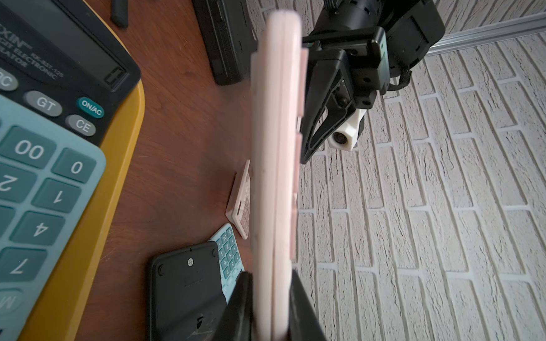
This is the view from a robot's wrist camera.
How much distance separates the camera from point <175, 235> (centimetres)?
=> 29.0 centimetres.
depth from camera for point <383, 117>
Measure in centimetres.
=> 66.6 centimetres.
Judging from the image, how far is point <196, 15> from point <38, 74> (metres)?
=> 0.326 metres.
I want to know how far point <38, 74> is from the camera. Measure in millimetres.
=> 116 millimetres.
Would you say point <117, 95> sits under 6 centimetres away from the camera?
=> No.
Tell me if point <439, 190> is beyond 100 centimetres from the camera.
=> No.
